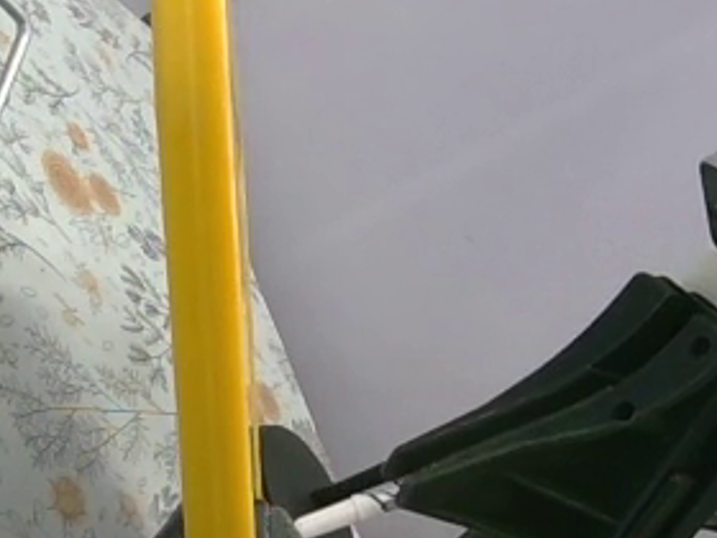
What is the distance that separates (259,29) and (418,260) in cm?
25.6

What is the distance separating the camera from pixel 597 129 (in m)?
0.760

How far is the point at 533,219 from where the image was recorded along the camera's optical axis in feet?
2.498

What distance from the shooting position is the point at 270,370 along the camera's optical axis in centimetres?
69.8

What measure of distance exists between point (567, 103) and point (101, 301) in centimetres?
40.6

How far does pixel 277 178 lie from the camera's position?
845mm

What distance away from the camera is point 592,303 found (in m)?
0.731

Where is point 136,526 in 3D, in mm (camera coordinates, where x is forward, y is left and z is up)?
(431, 98, -114)

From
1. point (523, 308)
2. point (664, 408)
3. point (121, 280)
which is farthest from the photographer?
point (523, 308)

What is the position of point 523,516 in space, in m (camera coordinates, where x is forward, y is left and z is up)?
(0.362, -0.059, -0.089)

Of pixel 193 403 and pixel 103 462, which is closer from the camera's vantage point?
pixel 193 403

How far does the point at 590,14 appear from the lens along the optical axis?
0.782 metres

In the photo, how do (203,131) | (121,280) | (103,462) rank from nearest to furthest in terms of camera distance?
(203,131) → (103,462) → (121,280)

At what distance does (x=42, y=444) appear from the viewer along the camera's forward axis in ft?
1.300

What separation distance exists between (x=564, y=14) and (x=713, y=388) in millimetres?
496

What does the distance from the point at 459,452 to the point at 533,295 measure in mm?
405

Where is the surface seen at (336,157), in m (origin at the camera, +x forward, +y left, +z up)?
(0.831, 0.019, 0.087)

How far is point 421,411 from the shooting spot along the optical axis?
0.756 metres

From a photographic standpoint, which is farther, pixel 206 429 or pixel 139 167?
pixel 139 167

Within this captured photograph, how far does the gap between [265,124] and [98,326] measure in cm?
39.9

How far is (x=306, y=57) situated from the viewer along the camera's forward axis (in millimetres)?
863

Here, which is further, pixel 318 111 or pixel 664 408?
pixel 318 111

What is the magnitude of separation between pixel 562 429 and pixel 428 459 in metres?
0.047
